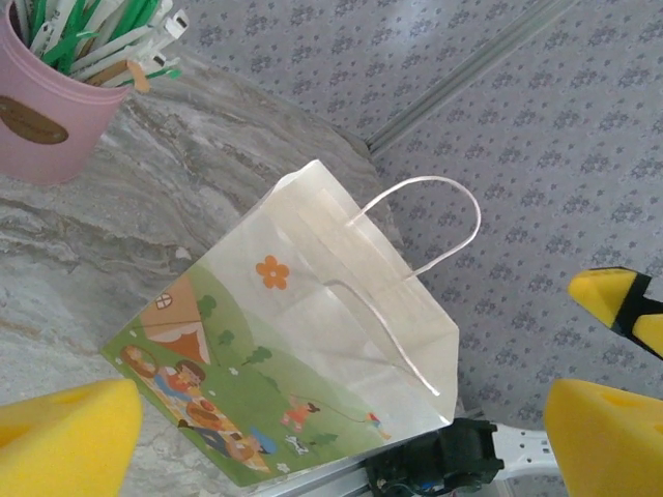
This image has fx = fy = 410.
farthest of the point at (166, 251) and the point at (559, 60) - the point at (559, 60)
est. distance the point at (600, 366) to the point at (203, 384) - 0.730 m
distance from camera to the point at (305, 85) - 0.916 m
